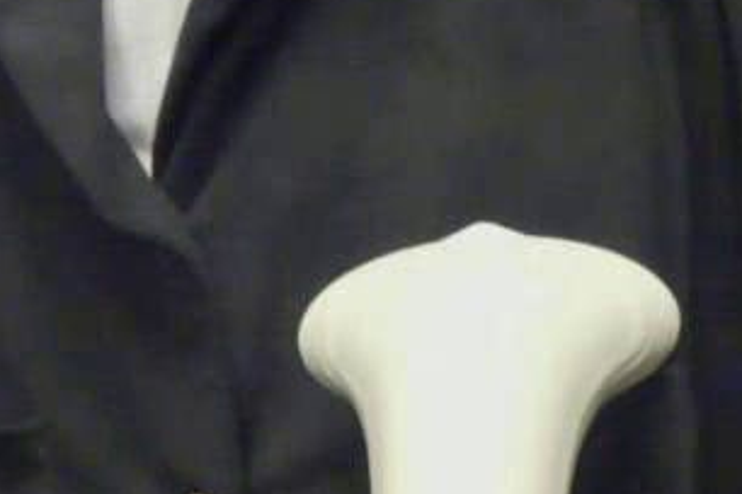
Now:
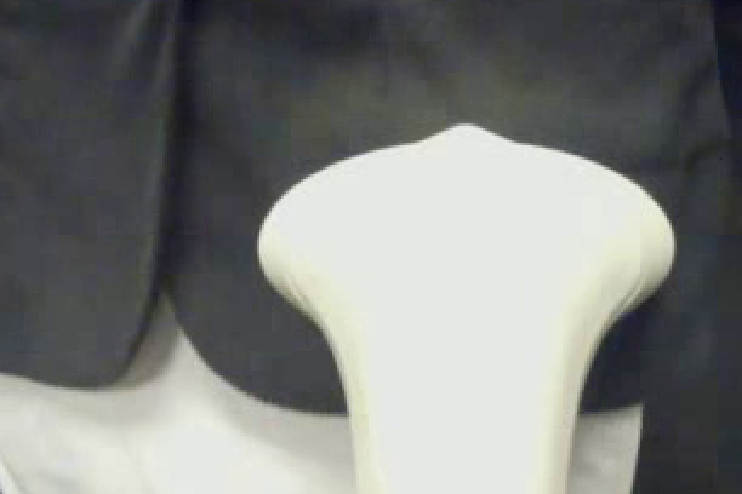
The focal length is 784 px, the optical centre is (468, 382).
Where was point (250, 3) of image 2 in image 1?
out of view
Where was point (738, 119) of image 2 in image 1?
out of view
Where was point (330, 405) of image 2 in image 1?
out of view
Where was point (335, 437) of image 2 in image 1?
out of view
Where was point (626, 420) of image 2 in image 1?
out of view
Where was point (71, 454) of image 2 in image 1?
out of view
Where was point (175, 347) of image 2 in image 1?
out of view
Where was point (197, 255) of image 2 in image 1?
out of view
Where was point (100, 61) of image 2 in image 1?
out of view
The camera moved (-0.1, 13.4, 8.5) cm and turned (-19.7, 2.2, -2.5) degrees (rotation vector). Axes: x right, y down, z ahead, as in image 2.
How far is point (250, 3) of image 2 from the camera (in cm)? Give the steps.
In image 1: out of view, so can't triangulate
Estimated depth ≈ 23.2 cm
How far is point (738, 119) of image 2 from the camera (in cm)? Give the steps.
In image 1: out of view, so can't triangulate
Estimated depth ≈ 24.7 cm
